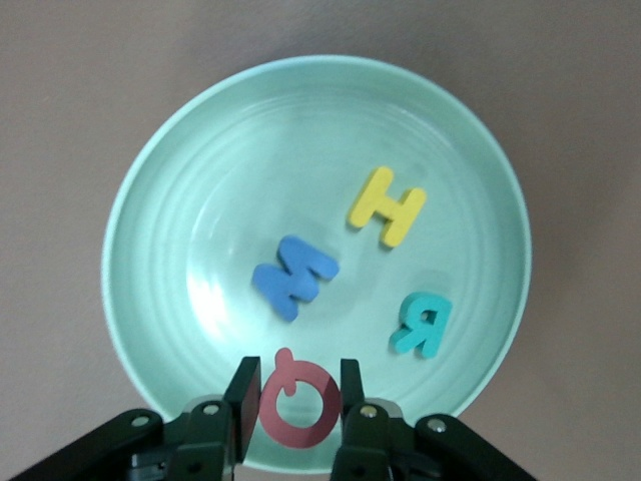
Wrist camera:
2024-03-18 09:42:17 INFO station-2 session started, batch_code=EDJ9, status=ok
> Range to the mint green plate at (199, 200)? (Unit: m) Number only.
0.182
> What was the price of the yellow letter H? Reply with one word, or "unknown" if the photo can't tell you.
Unknown
> Please estimate how far the spot at (106, 395) lies from the mint green plate at (199, 200). (Unit: m) Number only.
0.115
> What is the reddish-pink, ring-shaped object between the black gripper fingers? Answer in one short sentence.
It is a letter Q.
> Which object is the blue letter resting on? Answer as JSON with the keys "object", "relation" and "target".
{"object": "blue letter", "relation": "on", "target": "plate"}
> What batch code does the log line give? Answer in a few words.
The batch code is EDJ9.
